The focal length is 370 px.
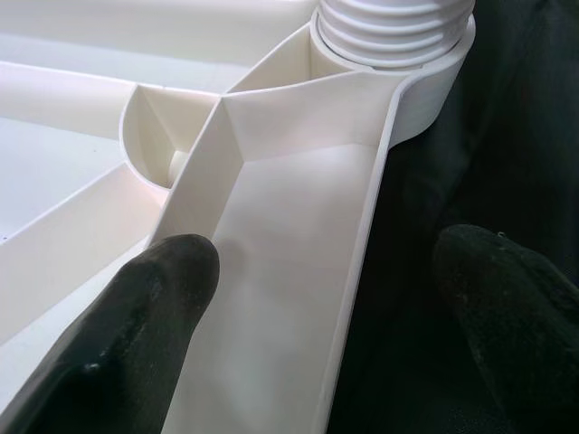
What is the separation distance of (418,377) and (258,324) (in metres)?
0.051

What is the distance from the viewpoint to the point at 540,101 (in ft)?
0.519

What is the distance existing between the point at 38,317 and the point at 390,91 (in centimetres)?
14.6

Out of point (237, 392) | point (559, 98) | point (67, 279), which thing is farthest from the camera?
point (559, 98)

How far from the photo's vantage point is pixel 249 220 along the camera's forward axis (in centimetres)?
14.5

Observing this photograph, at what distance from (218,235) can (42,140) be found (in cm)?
10.7

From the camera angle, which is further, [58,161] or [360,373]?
[58,161]

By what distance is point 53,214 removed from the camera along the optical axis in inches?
4.66

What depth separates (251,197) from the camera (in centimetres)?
15.1

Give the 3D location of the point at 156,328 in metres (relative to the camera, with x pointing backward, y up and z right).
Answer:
(-0.066, -0.020, -0.024)

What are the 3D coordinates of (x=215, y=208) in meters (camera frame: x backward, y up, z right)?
(-0.142, 0.003, -0.029)

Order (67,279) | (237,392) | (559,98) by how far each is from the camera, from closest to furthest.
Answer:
(237,392) → (67,279) → (559,98)

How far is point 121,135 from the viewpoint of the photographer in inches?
4.85

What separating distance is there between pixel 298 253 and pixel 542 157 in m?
0.104

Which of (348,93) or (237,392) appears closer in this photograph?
(237,392)

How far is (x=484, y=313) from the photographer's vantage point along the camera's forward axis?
77 mm

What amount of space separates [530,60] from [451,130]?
5.8 centimetres

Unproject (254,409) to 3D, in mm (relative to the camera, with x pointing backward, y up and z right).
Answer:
(-106, -56, -11)

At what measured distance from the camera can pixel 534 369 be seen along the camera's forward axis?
6.3 cm

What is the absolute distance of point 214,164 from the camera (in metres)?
0.135

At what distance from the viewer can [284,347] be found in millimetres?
114

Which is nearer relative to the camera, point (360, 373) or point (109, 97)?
point (360, 373)

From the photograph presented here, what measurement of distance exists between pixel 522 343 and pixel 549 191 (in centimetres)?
9.8
